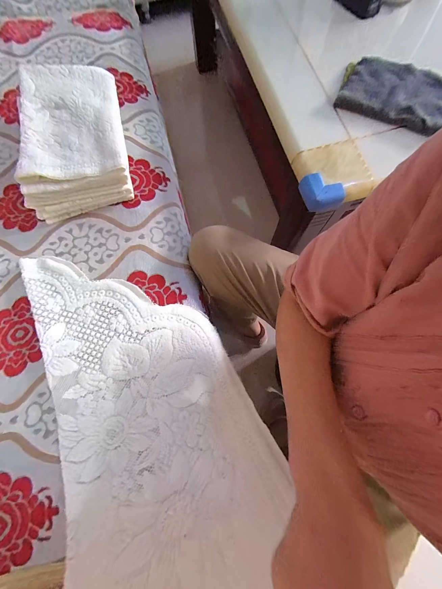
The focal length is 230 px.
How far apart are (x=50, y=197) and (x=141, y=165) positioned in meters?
0.205

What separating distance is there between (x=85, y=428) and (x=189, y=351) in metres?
0.200

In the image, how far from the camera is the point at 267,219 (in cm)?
100.0

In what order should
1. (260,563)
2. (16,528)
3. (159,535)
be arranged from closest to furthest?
(260,563) < (159,535) < (16,528)

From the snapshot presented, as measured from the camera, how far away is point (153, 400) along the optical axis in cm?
38.5

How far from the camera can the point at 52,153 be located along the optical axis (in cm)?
44.8

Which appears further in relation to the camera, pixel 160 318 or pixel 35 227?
pixel 35 227

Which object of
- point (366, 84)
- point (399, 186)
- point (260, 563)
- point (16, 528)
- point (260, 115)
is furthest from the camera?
point (260, 115)

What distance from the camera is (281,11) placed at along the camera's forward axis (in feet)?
1.691

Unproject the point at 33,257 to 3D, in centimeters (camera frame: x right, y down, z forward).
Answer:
(-38.0, -7.4, 47.3)

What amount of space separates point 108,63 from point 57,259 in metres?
0.584

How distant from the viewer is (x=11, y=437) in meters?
0.379

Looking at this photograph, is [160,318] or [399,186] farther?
[160,318]

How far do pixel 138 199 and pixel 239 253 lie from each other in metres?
0.263

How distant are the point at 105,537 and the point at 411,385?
0.410 m

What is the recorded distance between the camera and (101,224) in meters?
0.490

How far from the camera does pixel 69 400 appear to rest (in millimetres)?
387

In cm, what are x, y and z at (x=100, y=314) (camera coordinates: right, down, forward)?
(-22.3, 3.7, 43.1)

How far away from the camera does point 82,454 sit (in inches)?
14.10

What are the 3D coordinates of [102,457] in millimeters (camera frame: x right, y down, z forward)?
(-181, 250, 357)

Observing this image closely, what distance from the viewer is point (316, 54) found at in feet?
1.984

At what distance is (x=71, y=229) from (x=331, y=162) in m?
0.534

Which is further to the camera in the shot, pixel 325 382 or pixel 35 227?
pixel 35 227
